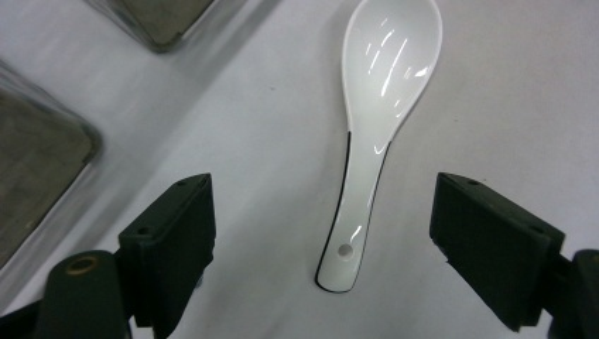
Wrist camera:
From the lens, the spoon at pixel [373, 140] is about 0.138 metres away.
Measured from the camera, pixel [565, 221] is 0.145 metres away.
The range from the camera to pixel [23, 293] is 0.130 metres.
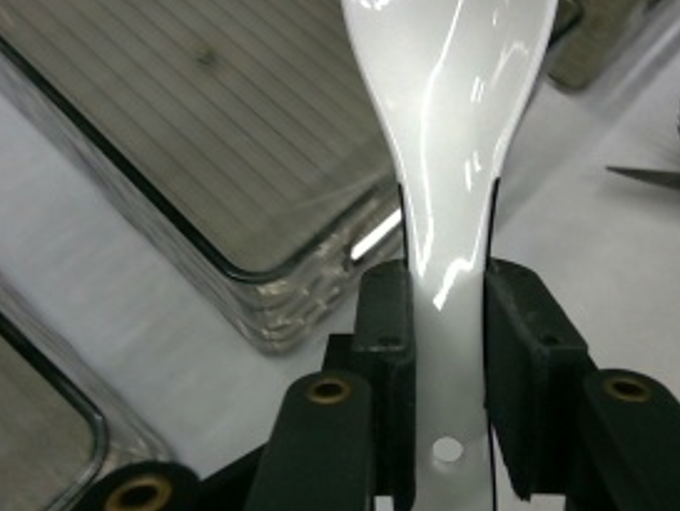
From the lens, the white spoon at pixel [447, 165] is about 0.091 metres away.
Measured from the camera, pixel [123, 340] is 0.205 metres away.
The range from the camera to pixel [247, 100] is 0.251 metres.
